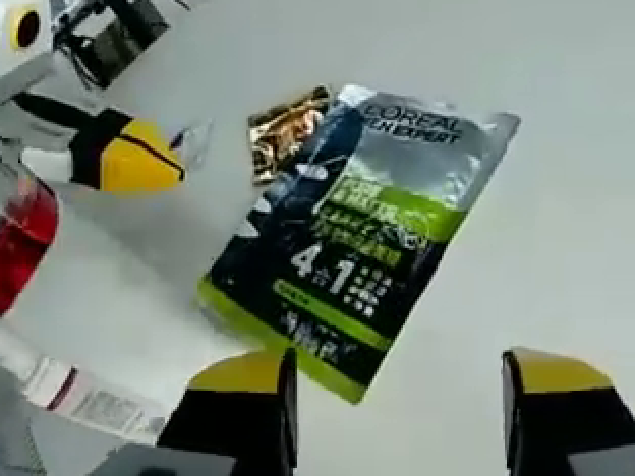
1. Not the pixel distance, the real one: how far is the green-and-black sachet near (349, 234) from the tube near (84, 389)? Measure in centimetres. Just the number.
13.5
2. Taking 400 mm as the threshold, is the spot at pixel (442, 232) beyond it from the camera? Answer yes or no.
No.
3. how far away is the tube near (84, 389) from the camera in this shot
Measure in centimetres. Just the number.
13.1
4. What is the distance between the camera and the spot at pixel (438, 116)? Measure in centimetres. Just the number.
21.9
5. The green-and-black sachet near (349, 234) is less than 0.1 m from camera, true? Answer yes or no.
No.
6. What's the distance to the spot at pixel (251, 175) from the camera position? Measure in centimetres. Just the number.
27.0
